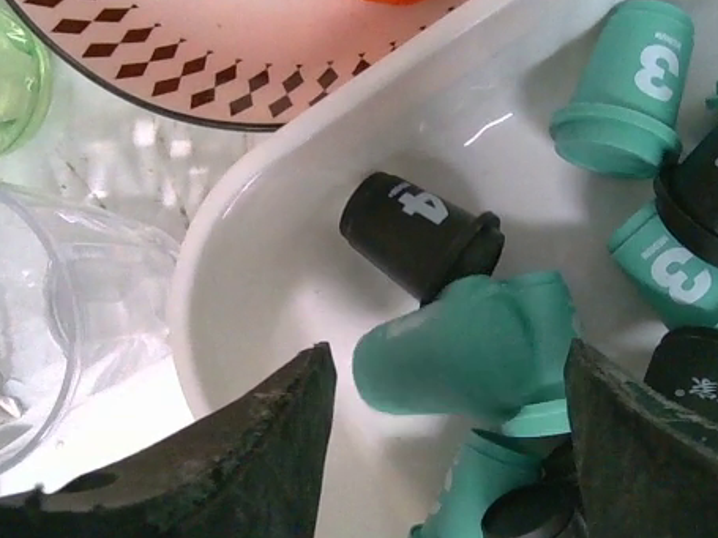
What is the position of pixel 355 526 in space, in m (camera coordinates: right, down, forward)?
(-0.001, 0.071, 0.170)

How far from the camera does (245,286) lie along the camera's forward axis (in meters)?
0.17

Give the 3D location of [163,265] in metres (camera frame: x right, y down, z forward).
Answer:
(-0.065, -0.001, 0.213)

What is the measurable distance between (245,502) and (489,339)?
0.09 metres

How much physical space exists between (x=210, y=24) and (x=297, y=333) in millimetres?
102

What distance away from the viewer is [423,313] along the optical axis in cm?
16.2

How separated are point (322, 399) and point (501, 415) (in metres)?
0.06

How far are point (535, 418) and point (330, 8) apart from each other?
0.449 feet

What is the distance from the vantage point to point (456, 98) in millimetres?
168

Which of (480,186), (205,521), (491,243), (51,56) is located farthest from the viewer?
(51,56)

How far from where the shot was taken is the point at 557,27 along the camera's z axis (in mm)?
157

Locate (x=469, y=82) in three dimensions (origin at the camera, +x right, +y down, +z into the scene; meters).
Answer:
(0.029, -0.049, 0.162)

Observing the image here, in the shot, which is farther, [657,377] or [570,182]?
[570,182]

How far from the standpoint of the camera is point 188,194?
218mm

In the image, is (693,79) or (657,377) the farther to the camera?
(693,79)

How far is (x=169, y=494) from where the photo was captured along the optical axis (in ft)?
0.23

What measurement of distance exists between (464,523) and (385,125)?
11.0 centimetres

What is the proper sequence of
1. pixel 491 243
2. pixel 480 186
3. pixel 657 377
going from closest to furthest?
pixel 657 377
pixel 491 243
pixel 480 186

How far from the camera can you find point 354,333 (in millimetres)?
204

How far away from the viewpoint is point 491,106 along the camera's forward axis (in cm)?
18.3

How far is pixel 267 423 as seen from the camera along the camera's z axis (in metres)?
0.10

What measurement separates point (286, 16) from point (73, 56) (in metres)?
0.06

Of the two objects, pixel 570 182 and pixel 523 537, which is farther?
pixel 570 182
